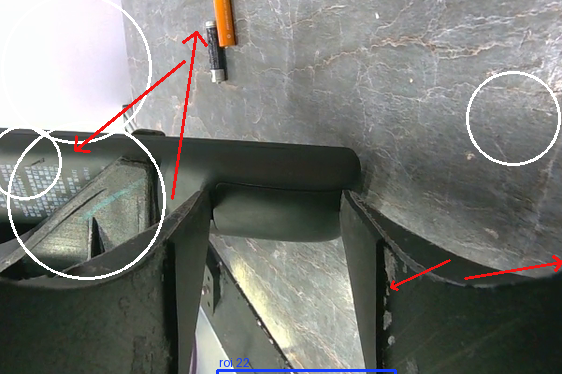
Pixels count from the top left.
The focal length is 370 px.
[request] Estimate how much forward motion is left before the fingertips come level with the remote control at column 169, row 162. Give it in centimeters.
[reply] 1.6cm
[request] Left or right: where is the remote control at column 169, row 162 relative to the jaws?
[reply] left
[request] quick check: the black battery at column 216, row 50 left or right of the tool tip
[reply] left
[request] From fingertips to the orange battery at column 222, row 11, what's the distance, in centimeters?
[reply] 14.1cm
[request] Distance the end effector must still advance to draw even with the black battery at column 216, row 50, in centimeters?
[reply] 13.7cm
